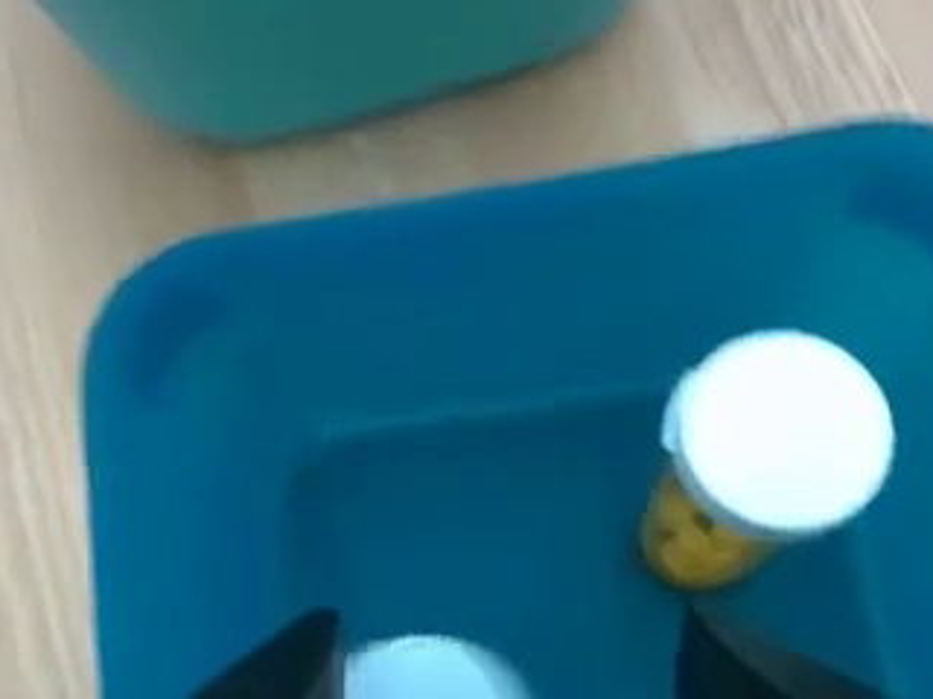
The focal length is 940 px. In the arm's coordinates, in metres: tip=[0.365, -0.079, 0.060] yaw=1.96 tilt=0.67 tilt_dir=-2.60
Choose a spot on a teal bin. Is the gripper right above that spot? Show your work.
Teal bin: at (249, 53)
Spot straight below the gripper: (520, 689)
Error right in the image ≈ -0.045 m
Error up in the image ≈ 0.110 m
Image right, in the arm's axes = (cos(yaw), sin(yaw)) = (cos(1.96), sin(1.96)) = (-0.379, 0.925)
Image up, in the arm's axes = (-sin(yaw), cos(yaw)) = (-0.925, -0.379)
Move = error right × image right + error up × image up = -0.045 × (-0.379, 0.925) + 0.110 × (-0.925, -0.379) = (-0.085, -0.083) m
Target = tip + move = (0.365, -0.079) + (-0.085, -0.083) = (0.280, -0.162) m
Distance to move = √((-0.085)² + (-0.083)²) = 0.119 m
Lined up (within 0.02 m)? 0.119 ≥ 0.02, so no
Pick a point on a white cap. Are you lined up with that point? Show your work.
White cap: at (779, 417)
Spot straight below the gripper: (520, 689)
Error right in the image ≈ 0.034 m
Error up in the image ≈ 0.028 m
Image right, in the arm's axes = (cos(yaw), sin(yaw)) = (cos(1.96), sin(1.96)) = (-0.379, 0.925)
Image up, in the arm's axes = (-sin(yaw), cos(yaw)) = (-0.925, -0.379)
Move = error right × image right + error up × image up = 0.034 × (-0.379, 0.925) + 0.028 × (-0.925, -0.379) = (-0.039, 0.021) m
Target = tip + move = (0.365, -0.079) + (-0.039, 0.021) = (0.326, -0.058) m
Distance to move = √((-0.039)² + 0.021²) = 0.044 m
Lined up (within 0.02 m)? 0.044 ≥ 0.02, so no
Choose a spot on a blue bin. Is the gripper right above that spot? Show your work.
Blue bin: at (377, 377)
Spot straight below the gripper: (520, 689)
Error right in the image ≈ -0.023 m
Error up in the image ≈ 0.053 m
Image right, in the arm's axes = (cos(yaw), sin(yaw)) = (cos(1.96), sin(1.96)) = (-0.379, 0.925)
Image up, in the arm's axes = (-sin(yaw), cos(yaw)) = (-0.925, -0.379)
Move = error right × image right + error up × image up = -0.023 × (-0.379, 0.925) + 0.053 × (-0.925, -0.379) = (-0.040, -0.041) m
Target = tip + move = (0.365, -0.079) + (-0.040, -0.041) = (0.325, -0.120) m
Distance to move = √((-0.040)² + (-0.041)²) = 0.057 m
Lined up (within 0.02 m)? 0.057 ≥ 0.02, so no
